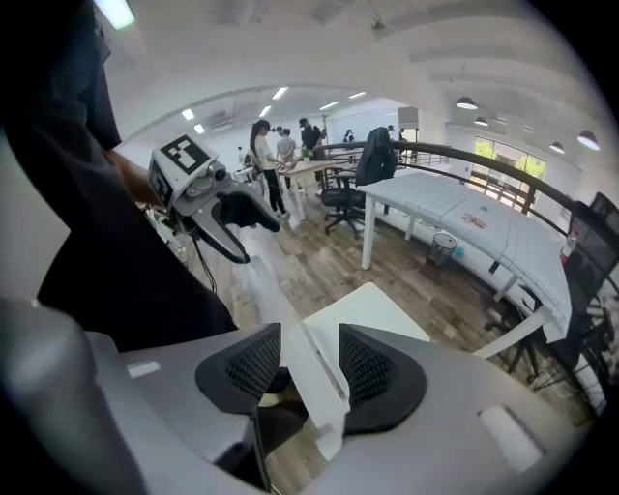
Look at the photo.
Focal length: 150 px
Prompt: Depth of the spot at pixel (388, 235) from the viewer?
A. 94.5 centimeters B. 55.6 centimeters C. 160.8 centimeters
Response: C.

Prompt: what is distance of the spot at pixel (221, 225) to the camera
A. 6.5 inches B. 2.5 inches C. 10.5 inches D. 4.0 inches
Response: A.

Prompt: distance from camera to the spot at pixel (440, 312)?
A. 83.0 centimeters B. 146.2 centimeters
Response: A.

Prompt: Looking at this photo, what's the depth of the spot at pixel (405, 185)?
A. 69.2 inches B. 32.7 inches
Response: B.

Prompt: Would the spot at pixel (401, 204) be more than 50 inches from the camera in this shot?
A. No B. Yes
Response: A.

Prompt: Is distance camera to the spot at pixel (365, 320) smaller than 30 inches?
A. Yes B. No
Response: A.

